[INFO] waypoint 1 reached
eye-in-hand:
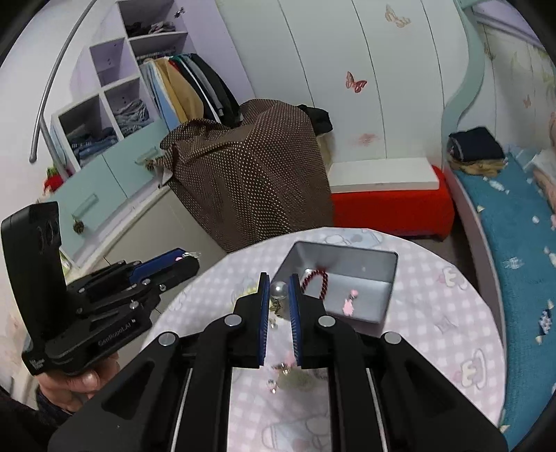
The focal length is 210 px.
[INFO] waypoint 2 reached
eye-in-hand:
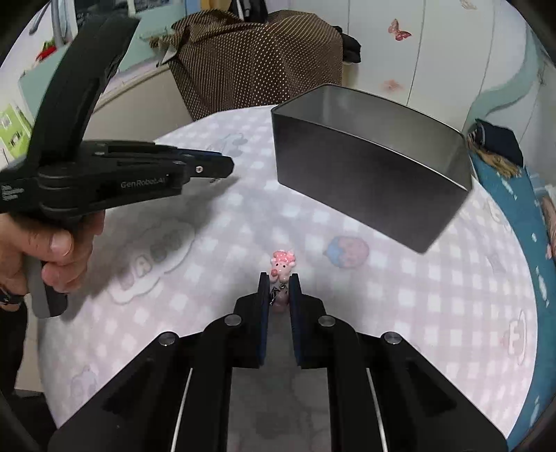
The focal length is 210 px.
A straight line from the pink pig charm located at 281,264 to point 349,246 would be 1.9 inches long.
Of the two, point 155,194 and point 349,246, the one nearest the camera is point 155,194.
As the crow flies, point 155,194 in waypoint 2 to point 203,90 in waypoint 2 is 30.6 inches.
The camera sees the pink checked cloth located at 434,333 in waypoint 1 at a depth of 7.2 inches.
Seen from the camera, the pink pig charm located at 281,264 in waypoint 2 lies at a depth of 5.4 inches.
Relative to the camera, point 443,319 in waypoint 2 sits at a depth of 4.1 inches.
